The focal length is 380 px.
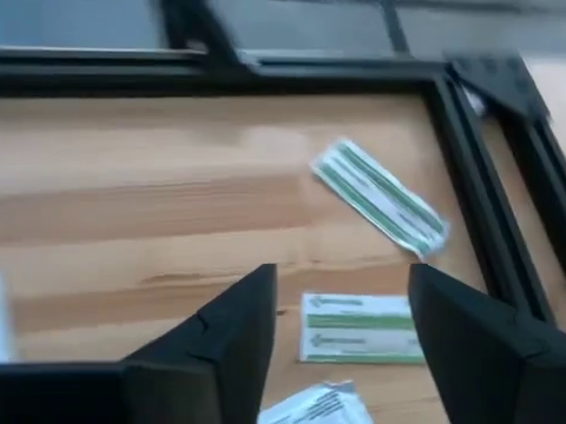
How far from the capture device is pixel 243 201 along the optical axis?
23.3 centimetres

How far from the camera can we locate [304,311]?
8.19 inches

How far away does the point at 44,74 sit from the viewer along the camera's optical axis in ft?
0.78

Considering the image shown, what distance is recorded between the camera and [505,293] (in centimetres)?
21.4

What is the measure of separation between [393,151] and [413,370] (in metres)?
0.14

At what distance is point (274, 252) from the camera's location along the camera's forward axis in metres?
0.22

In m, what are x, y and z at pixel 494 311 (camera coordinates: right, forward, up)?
(0.041, 0.071, -0.019)

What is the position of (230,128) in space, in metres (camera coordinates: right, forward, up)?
(-0.034, 0.255, 0.055)

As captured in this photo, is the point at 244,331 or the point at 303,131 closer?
the point at 244,331

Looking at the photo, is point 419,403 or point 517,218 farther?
point 517,218

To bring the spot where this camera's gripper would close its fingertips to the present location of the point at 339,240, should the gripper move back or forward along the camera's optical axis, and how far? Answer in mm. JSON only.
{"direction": "forward", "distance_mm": 120}

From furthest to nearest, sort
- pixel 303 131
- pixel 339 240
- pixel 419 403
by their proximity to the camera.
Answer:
pixel 303 131 > pixel 339 240 > pixel 419 403

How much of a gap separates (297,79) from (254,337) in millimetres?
216

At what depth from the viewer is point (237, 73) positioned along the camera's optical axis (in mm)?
252

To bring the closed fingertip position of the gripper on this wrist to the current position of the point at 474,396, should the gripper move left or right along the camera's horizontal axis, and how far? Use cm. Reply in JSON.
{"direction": "right", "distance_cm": 1.7}

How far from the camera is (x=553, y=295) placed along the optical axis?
0.22 m

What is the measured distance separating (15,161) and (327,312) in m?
0.20

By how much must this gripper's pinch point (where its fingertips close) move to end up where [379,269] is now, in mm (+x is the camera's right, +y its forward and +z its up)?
(38, 114, -15)

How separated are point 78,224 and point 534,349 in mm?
222

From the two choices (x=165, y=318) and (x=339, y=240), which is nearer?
(x=165, y=318)

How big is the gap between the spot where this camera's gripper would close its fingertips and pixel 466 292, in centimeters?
3.5

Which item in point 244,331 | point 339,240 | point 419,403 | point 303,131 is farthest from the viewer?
point 303,131

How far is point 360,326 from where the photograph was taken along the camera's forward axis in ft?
0.68

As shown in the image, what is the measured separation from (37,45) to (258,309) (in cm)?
26.9

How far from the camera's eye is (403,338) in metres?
0.21

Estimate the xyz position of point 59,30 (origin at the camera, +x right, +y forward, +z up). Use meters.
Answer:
(-0.148, 0.264, 0.121)

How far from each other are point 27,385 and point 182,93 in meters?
0.24
